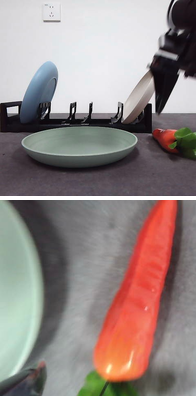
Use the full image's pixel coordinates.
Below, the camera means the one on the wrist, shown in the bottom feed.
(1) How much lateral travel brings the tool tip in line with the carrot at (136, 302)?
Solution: It's 0.5 cm to the right.
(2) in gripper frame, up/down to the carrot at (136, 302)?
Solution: Target offset 2.5 cm up.
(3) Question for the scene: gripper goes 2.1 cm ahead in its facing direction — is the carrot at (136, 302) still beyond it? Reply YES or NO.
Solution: YES.
